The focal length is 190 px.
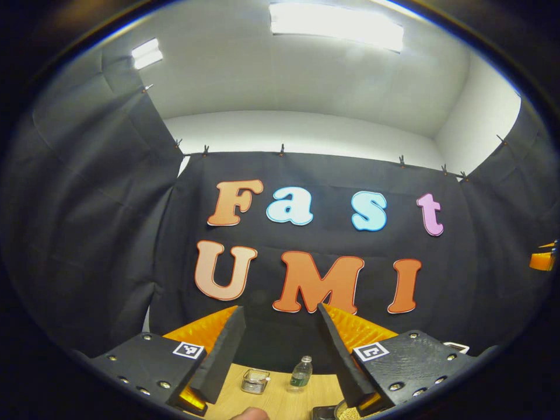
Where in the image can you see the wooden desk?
[274, 396]

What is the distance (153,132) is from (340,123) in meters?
1.864

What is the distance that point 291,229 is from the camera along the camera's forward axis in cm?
83.3

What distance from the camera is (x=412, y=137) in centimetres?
168.2

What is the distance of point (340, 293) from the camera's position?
64.9 centimetres

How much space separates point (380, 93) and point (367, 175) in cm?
150.7

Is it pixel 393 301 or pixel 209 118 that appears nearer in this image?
pixel 393 301

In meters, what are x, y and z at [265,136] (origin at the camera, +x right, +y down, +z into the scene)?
(-0.149, -0.844, 1.742)

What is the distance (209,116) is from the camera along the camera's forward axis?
80.43 inches

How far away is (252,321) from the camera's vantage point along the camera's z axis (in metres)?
0.649

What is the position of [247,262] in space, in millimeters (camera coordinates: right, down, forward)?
(-146, 262, 786)

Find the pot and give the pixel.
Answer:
(346, 412)

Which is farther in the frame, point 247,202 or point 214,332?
point 247,202

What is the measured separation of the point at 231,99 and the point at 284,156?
1.494 m

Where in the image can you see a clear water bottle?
(303,372)

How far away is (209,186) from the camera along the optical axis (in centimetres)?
110.1

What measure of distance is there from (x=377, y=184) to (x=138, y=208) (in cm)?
125.9

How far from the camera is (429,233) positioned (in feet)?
2.227

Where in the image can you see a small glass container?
[256,381]

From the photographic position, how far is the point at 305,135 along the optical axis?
5.743 ft

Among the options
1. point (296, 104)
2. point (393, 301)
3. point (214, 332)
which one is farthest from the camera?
point (296, 104)
